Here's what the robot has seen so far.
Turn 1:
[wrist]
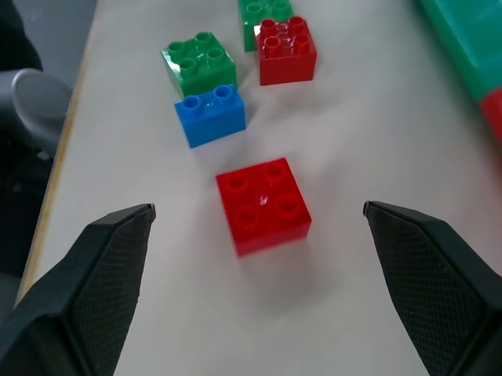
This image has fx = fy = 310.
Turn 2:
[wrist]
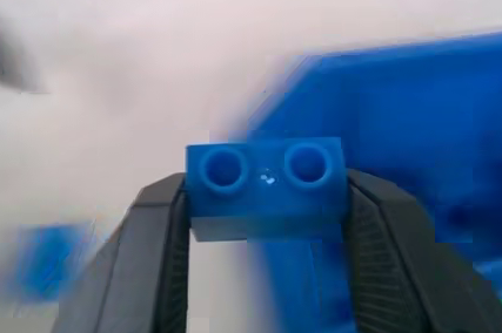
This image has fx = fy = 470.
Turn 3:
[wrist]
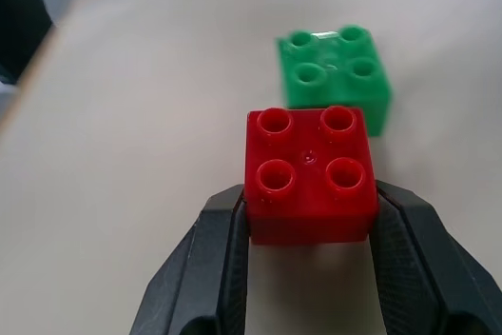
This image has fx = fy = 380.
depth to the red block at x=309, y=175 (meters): 0.087
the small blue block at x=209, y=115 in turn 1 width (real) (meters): 0.032
